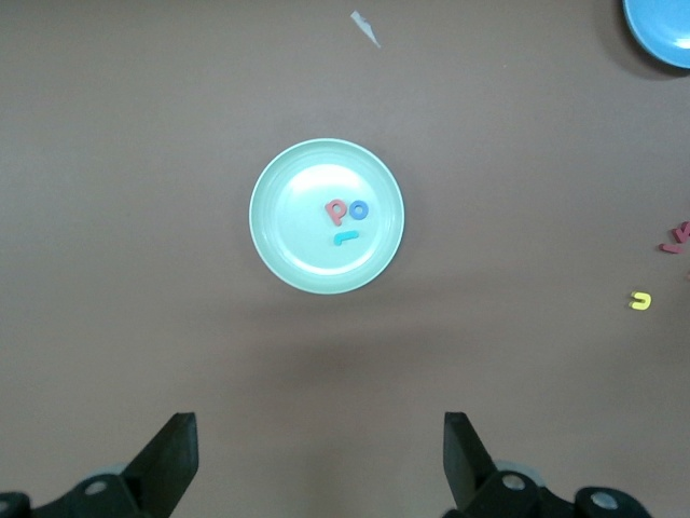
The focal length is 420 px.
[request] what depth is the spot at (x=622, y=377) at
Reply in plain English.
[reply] The depth of the spot at (x=622, y=377) is 59.5 centimetres.
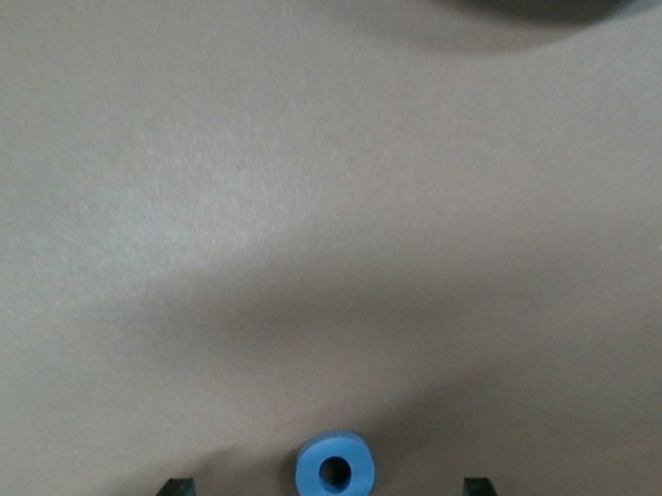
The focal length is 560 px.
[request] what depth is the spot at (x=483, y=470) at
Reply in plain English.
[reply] The depth of the spot at (x=483, y=470) is 18.1 centimetres.
